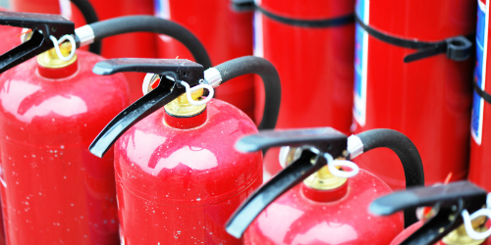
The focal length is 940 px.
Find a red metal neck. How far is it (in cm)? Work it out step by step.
Pixel: (324, 193)
Endpoints: (301, 192), (347, 191)
Size in the image = √((347 − 301)² + (192 − 191)²) = 46 px
True size ≈ 4.0 cm
Distance from the camera = focal length × true size ÷ size in the image = 940 × 4.0 ÷ 46 = 81.7 cm
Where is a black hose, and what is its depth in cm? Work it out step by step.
Pixel: (152, 27)
Endpoints: (90, 24), (207, 53)
Size in the image = √((207 − 90)² + (53 − 24)²) = 121 px
True size ≈ 13.7 cm
Distance from the camera = focal length × true size ÷ size in the image = 940 × 13.7 ÷ 121 = 106.4 cm
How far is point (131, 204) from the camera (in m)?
0.956
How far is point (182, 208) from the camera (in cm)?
92.3
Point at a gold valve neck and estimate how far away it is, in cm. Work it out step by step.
Pixel: (324, 180)
Endpoints: (303, 180), (347, 179)
Size in the image = √((347 − 303)² + (180 − 179)²) = 44 px
True size ≈ 3.8 cm
Distance from the camera = focal length × true size ÷ size in the image = 940 × 3.8 ÷ 44 = 81.2 cm
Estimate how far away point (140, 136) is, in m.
0.944
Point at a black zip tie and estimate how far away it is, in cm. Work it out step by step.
Pixel: (426, 48)
Endpoints: (356, 22), (471, 52)
Size in the image = √((471 − 356)² + (52 − 22)²) = 119 px
True size ≈ 16.1 cm
Distance from the camera = focal length × true size ÷ size in the image = 940 × 16.1 ÷ 119 = 127.2 cm
